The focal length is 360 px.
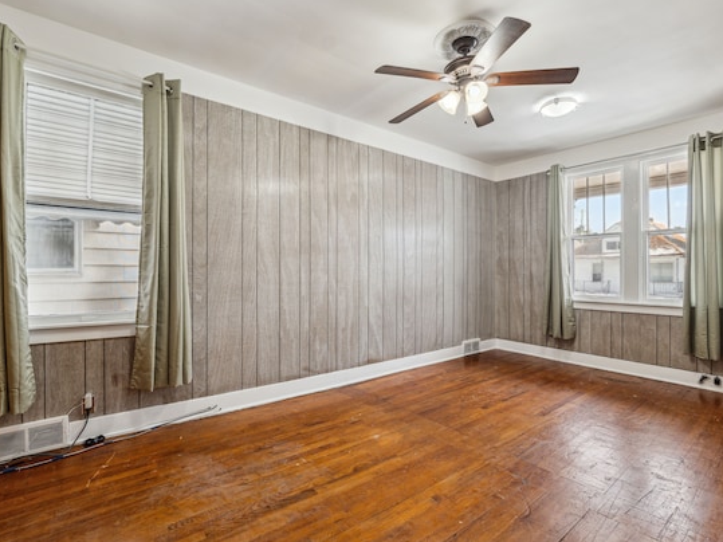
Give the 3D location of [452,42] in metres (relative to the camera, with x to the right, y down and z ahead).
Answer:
(0.58, -1.46, 2.31)

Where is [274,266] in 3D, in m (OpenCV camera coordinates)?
(-0.76, -0.04, 3.09)

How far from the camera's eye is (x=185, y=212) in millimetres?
2643

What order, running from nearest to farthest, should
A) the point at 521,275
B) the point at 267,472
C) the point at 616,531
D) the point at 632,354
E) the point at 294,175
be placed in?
the point at 616,531
the point at 267,472
the point at 294,175
the point at 632,354
the point at 521,275

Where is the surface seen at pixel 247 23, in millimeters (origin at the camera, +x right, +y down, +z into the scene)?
(-716, -1544, 2210)

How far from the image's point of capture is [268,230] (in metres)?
3.06

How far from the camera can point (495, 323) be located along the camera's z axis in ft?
17.2

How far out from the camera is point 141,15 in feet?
6.98

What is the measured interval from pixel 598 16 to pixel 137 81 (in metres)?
2.97

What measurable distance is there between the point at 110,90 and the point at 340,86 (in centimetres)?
166

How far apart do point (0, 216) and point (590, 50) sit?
380 cm

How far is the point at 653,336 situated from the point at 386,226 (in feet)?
10.0

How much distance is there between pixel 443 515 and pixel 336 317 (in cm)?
205

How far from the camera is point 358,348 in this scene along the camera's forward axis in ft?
12.1

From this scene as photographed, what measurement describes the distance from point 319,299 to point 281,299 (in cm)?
41

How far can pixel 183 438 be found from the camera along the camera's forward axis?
237 cm

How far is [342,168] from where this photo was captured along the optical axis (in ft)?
11.7

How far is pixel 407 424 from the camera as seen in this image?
8.74 ft

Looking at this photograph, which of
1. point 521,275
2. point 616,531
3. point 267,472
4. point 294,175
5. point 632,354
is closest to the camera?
point 616,531

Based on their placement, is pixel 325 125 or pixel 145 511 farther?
pixel 325 125

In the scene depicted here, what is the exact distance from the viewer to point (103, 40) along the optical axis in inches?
91.8

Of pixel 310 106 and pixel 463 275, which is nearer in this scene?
pixel 310 106

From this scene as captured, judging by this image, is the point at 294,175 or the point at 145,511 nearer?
the point at 145,511
